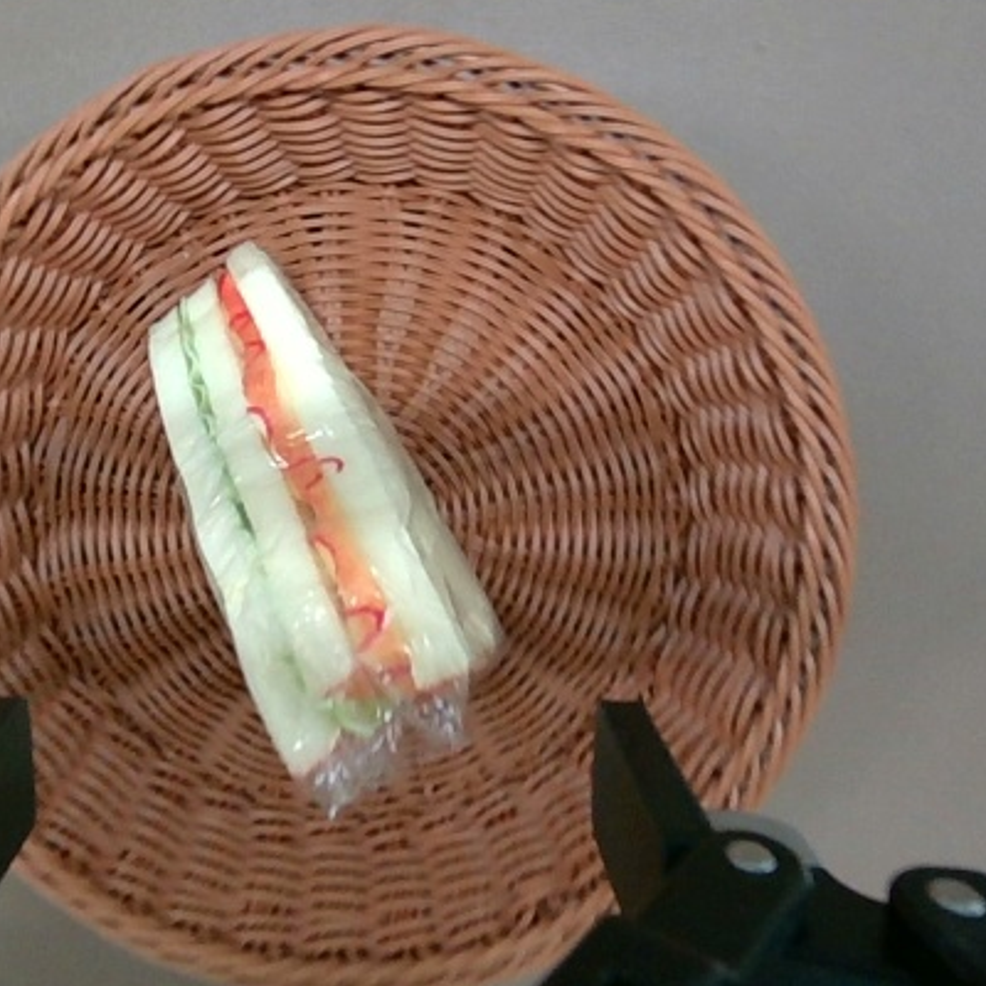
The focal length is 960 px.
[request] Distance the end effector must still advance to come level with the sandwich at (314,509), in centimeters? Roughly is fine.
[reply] Approximately 7cm
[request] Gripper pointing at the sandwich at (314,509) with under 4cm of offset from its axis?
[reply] Yep
